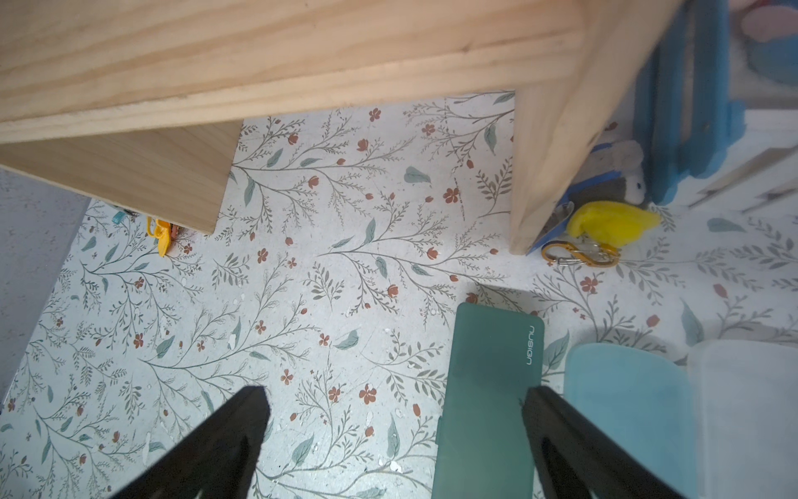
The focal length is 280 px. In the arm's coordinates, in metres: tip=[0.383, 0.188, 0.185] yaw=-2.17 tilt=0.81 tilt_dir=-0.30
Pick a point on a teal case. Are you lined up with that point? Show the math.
Teal case: pixel (483, 466)
Going straight down, the gripper lands at: (448, 367)
Error right in the picture ≈ 0.021 m
Error up in the picture ≈ -0.063 m
Picture right, in the arm's axes = (cos(yaw), sin(yaw)) = (cos(-2.17), sin(-2.17)) = (-0.564, -0.826)
Picture up, in the arm's axes = (-sin(yaw), cos(yaw)) = (0.826, -0.564)
Move = error right * picture right + error up * picture up = 0.021 * (-0.564, -0.826) + (-0.063) * (0.826, -0.564) = (-0.064, 0.018) m
Target = tip + move = (0.383, 0.188) + (-0.064, 0.018) = (0.319, 0.206) m
Distance to move = sqrt((-0.064)^2 + 0.018^2) = 0.066 m
Lined up (within 0.02 m)? 0.066 >= 0.02, so no
